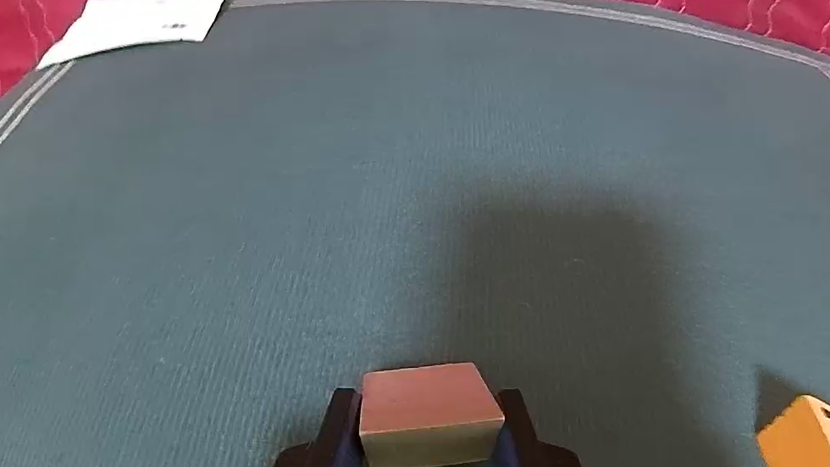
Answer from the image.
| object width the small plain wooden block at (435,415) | 3.1 centimeters |
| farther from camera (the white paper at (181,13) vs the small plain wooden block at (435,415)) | The white paper |
